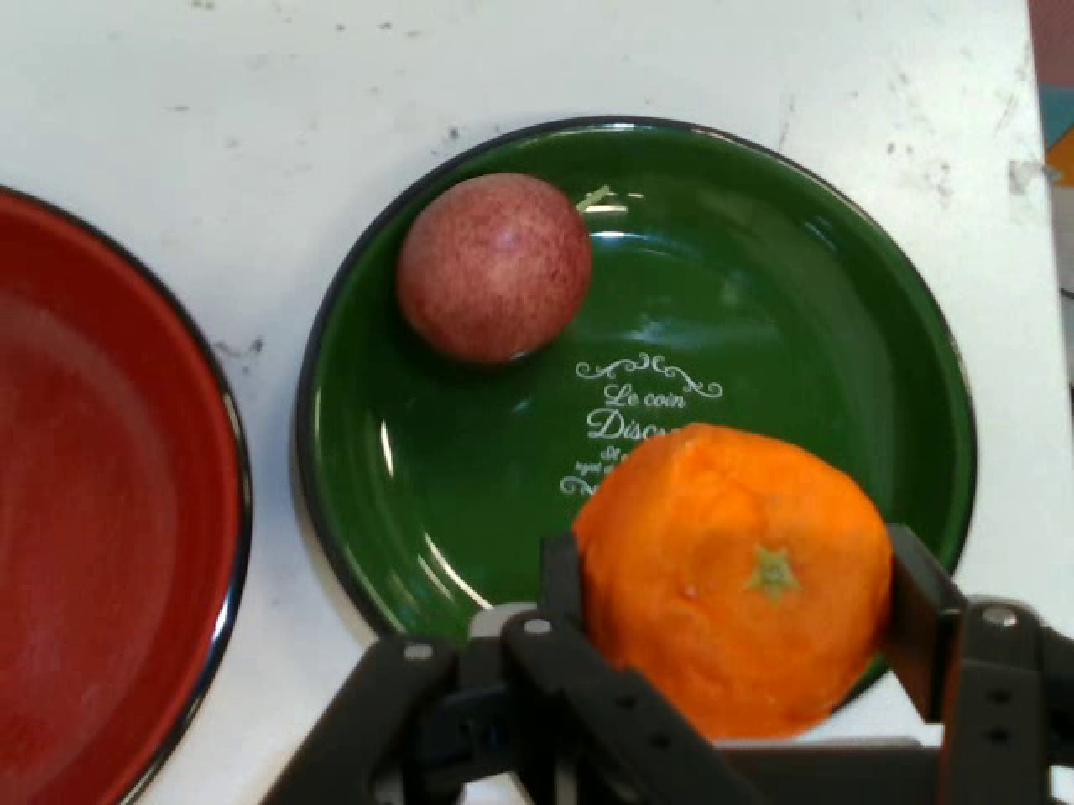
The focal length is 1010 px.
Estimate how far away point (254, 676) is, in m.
0.324
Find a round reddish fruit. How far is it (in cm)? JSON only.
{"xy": [495, 267], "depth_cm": 31.7}
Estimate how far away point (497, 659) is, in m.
0.136
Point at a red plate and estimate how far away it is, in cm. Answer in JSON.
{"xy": [84, 505], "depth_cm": 33.0}
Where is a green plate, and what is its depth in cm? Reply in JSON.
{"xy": [455, 487], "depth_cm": 34.6}
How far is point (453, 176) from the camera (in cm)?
35.8
